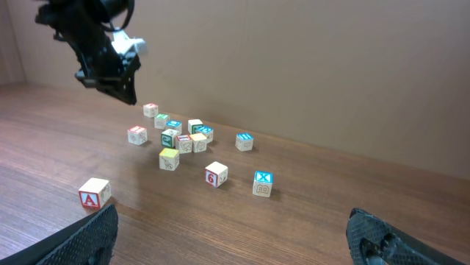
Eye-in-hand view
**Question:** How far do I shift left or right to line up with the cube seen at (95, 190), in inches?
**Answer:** left: 7.7 inches

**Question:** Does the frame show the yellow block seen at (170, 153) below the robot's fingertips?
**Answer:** no

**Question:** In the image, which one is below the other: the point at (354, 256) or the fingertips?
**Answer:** the point at (354, 256)

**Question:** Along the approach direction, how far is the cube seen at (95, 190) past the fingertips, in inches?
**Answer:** approx. 7.8 inches

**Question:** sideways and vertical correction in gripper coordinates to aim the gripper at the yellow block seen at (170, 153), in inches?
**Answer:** left: 4.7 inches / down: 5.9 inches

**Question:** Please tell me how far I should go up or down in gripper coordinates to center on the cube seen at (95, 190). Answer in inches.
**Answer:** down: 5.7 inches

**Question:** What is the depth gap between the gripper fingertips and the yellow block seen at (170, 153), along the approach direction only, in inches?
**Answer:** approx. 12.5 inches

